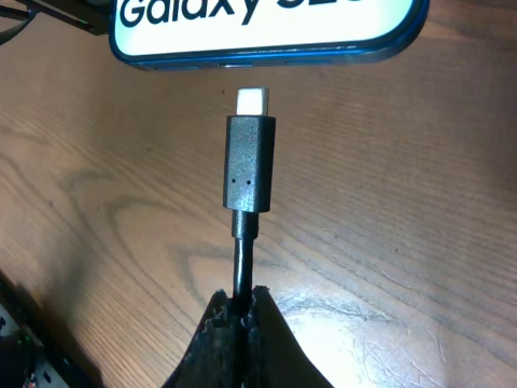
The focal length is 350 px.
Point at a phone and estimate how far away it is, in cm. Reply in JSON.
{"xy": [171, 33], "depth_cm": 8.1}
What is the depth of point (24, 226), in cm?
47.0
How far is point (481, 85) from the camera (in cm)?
21.0
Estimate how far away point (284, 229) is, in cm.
26.7
